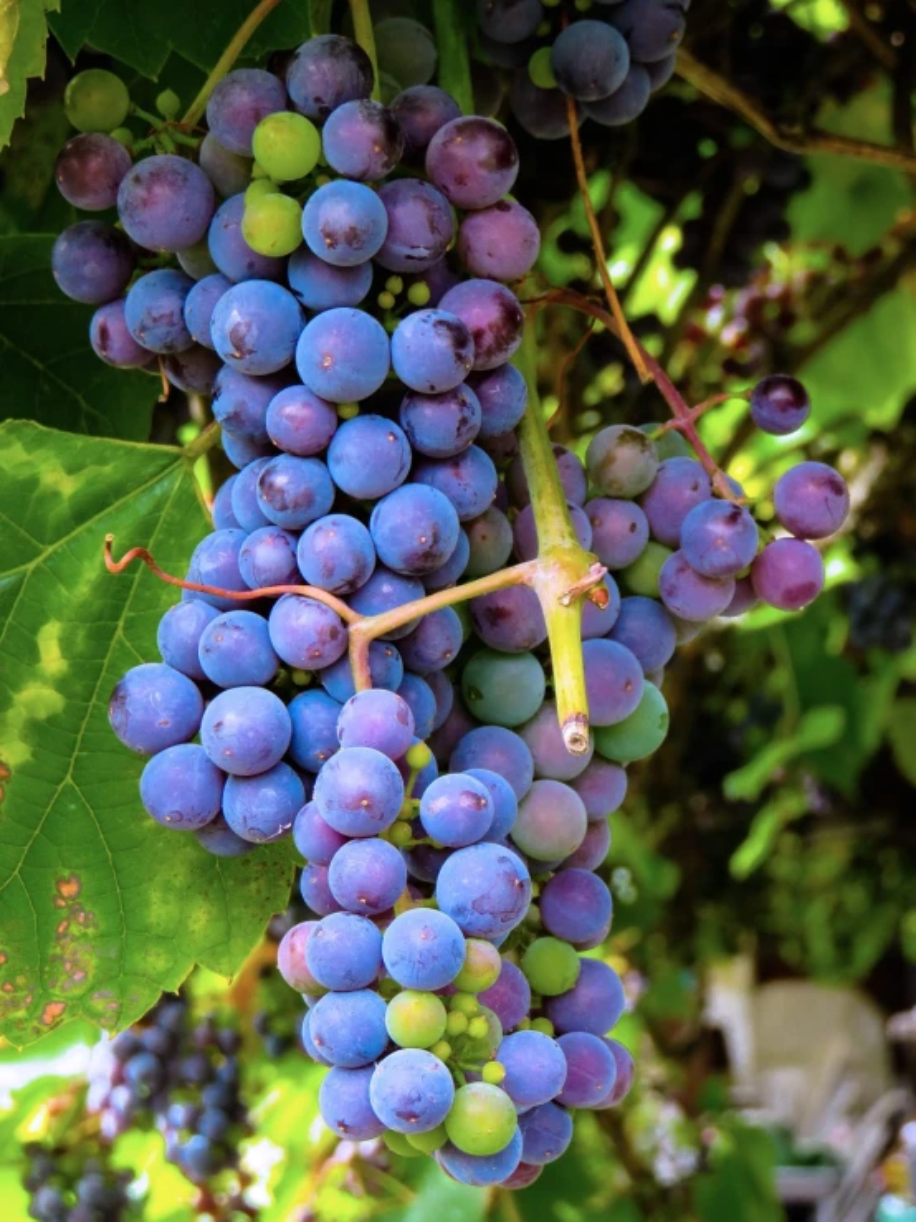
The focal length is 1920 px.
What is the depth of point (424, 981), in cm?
26.3
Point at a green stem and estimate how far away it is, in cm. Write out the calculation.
Location: (556, 556)
Edge pixels: (529, 311), (582, 751)
Apparent span = √((582 - 529)² + (751 - 311)²) = 443 px
Real span ≈ 6.6 cm
Depth = focal length · real span / apparent span = 1920 · 6.6 / 443 = 28.6 cm
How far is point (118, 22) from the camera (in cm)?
34.1
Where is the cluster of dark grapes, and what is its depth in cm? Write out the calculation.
Location: (369, 538)
Edge pixels: (311, 42), (485, 1183)
Apparent span = √((485 - 311)² + (1183 - 42)²) = 1154 px
Real span ≈ 17.6 cm
Depth = focal length · real span / apparent span = 1920 · 17.6 / 1154 = 29.3 cm
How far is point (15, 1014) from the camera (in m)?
0.323
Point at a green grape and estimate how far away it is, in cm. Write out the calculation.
Location: (503, 687)
Edge pixels: (462, 682), (544, 690)
Apparent span = √((544 - 462)² + (690 - 682)²) = 82 px
Real span ≈ 1.3 cm
Depth = focal length · real span / apparent span = 1920 · 1.3 / 82 = 30.4 cm
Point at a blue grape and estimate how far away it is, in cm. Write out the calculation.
Location: (166, 202)
Edge pixels: (118, 189), (212, 215)
Apparent span = √((212 - 118)² + (215 - 189)²) = 98 px
Real span ≈ 1.5 cm
Depth = focal length · real span / apparent span = 1920 · 1.5 / 98 = 29.4 cm
